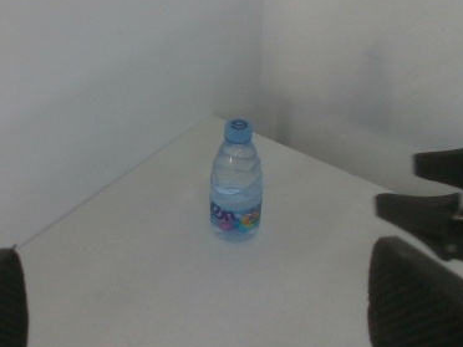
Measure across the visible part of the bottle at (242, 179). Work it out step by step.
Physical span ≈ 6.0 cm
Opposite edges: (210, 179), (261, 179)
Apparent span = 261 - 210 = 51 px
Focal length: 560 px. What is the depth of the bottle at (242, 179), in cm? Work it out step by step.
Distance from the camera = focal length × physical span / apparent span = 560 × 6.0 / 51 = 65.9 cm
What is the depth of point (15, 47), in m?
0.625
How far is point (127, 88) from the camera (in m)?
0.796
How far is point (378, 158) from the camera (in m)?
0.940
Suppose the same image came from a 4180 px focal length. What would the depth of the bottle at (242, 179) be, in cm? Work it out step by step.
Distance from the camera = focal length × physical span / apparent span = 4180 × 6.0 / 51 = 491.8 cm
